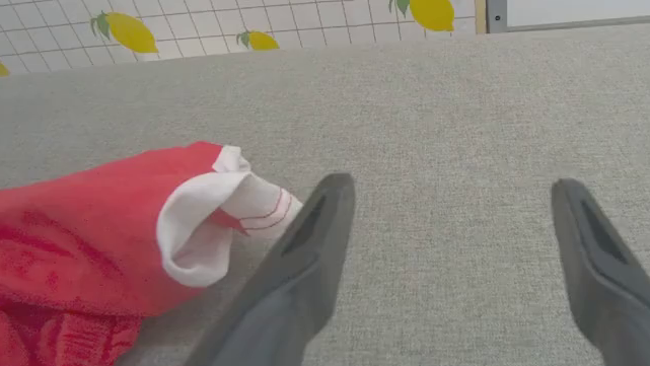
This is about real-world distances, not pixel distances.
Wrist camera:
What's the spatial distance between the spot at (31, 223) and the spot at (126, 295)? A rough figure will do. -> 5 cm
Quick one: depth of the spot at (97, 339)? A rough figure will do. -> 21 cm
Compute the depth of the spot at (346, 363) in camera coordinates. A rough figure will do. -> 20 cm
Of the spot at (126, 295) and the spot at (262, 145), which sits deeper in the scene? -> the spot at (262, 145)
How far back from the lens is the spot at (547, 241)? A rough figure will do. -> 21 cm
